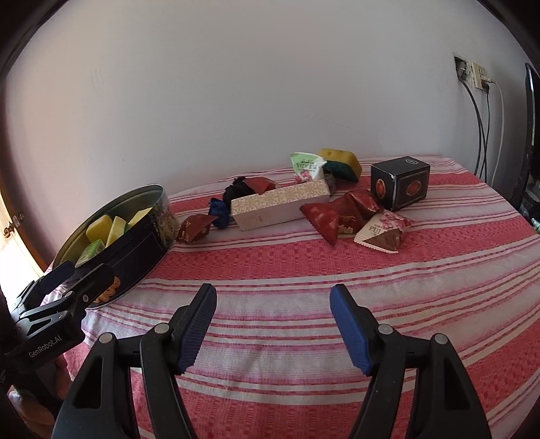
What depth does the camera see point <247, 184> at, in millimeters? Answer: 284
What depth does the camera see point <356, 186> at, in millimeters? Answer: 321
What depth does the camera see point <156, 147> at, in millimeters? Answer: 396
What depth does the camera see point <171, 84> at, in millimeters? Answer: 313
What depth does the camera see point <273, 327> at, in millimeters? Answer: 159
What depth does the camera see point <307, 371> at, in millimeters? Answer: 122
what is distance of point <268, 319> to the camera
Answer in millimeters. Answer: 165
